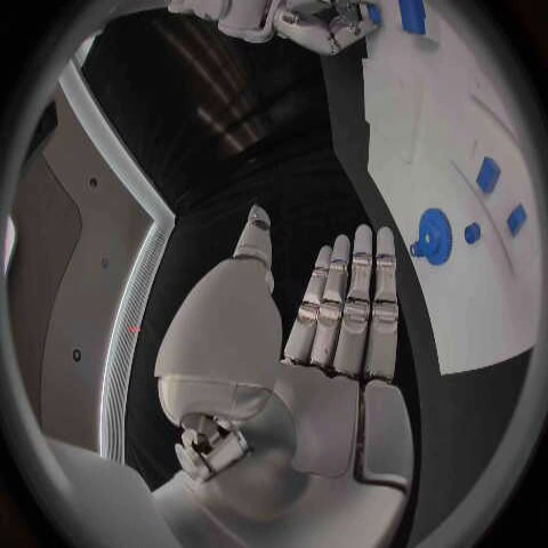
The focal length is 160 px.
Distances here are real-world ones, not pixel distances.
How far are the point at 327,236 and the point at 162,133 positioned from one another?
1569mm

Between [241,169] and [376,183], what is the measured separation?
48.95 inches

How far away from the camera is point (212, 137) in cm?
104.1

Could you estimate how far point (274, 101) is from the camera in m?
0.842

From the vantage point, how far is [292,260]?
82.3 centimetres

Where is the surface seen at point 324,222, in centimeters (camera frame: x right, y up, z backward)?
(27.6, 23.6, -82.8)

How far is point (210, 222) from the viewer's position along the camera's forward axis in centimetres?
125.4

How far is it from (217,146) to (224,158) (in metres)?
0.102

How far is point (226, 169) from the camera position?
48.98 inches

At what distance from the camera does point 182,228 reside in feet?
4.758

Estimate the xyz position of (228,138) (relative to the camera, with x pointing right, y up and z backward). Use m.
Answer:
(-0.382, 0.887, -1.052)

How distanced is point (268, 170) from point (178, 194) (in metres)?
1.044

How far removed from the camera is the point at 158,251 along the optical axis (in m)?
1.431

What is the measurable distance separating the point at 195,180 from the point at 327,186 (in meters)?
1.237

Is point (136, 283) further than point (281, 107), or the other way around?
point (136, 283)

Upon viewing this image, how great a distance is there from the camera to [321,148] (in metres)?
1.045

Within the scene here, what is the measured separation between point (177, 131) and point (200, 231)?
2.521 feet

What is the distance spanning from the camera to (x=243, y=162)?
119.5cm

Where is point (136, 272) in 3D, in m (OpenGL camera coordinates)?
(-1.437, 0.017, -1.224)

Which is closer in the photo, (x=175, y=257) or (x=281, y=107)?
(x=281, y=107)
